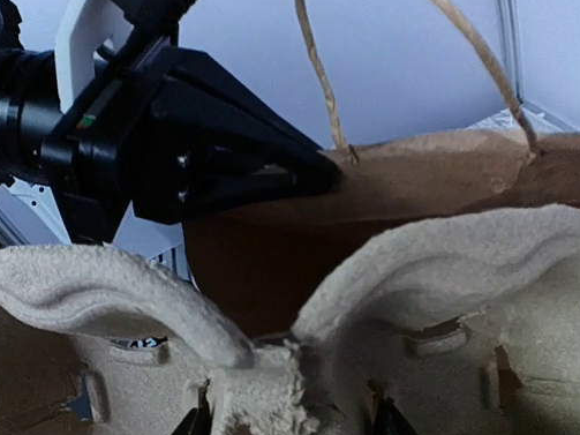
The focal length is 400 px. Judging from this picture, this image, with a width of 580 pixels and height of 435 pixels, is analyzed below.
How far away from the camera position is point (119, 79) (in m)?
0.135

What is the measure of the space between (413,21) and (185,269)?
0.600 metres

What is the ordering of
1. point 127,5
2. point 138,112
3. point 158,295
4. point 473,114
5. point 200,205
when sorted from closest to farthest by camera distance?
point 158,295 → point 127,5 → point 138,112 → point 200,205 → point 473,114

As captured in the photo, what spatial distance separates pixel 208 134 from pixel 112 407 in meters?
0.101

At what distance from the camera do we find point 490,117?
0.702m

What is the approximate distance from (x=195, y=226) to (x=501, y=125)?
2.222 ft

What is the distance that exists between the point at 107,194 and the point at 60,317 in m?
0.067

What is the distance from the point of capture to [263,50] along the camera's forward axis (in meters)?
0.591

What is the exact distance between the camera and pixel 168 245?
75.4 centimetres

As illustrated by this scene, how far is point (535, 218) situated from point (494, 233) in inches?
0.40

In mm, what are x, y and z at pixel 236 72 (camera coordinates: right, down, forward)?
(-84, -230, 601)

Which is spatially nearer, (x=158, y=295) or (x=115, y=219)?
(x=158, y=295)

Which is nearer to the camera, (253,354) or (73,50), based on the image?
(253,354)

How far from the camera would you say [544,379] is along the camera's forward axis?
9.5 cm

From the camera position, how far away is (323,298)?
0.069m

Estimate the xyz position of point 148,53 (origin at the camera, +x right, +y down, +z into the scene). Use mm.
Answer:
(-58, -67, 148)

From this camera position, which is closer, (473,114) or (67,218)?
(67,218)

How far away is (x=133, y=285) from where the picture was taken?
0.213ft

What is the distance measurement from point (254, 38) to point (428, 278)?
588mm

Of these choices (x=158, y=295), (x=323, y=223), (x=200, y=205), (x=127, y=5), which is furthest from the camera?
(x=323, y=223)

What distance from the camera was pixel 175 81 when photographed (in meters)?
0.142

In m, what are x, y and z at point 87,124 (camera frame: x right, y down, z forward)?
(-0.068, -0.031, 0.119)

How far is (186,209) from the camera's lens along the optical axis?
0.554 feet
